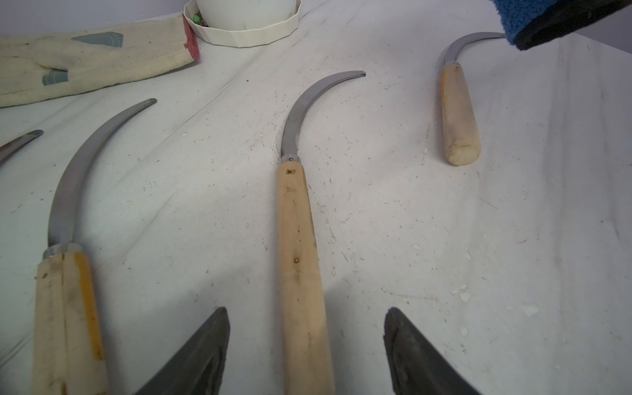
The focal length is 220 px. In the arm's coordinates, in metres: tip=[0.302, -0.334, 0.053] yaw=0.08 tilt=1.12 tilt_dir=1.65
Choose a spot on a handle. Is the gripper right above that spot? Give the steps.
Handle: pixel (308, 368)
Spot straight below the gripper: (311, 324)
Gap right in the image ≈ -0.001 m
Gap up in the image ≈ -0.015 m
Image right, in the arm's axes = (cos(yaw), sin(yaw)) = (cos(0.08), sin(0.08)) = (0.997, 0.080)
Image up, in the arm's axes = (-sin(yaw), cos(yaw)) = (-0.080, 0.997)
Move = gap right × image right + gap up × image up = -0.001 × (0.997, 0.080) + (-0.015) × (-0.080, 0.997) = (0.000, -0.015) m
Goal = tip + move = (0.302, -0.334) + (0.000, -0.015) = (0.302, -0.349) m
Length of the move = √(0.000² + (-0.015)²) = 0.015 m
Lined up (within 0.02 m)? 0.015 < 0.02, so yes
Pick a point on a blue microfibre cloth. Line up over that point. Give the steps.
Blue microfibre cloth: pixel (536, 21)
Spot straight below the gripper: (311, 324)
Gap right in the image ≈ 0.143 m
Gap up in the image ≈ 0.148 m
Image right, in the arm's axes = (cos(yaw), sin(yaw)) = (cos(0.08), sin(0.08)) = (0.997, 0.080)
Image up, in the arm's axes = (-sin(yaw), cos(yaw)) = (-0.080, 0.997)
Move = gap right × image right + gap up × image up = 0.143 × (0.997, 0.080) + 0.148 × (-0.080, 0.997) = (0.131, 0.159) m
Goal = tip + move = (0.302, -0.334) + (0.131, 0.159) = (0.433, -0.175) m
Length of the move = √(0.131² + 0.159²) = 0.206 m
Lined up to begin with (within 0.02 m)? 0.206 ≥ 0.02, so no
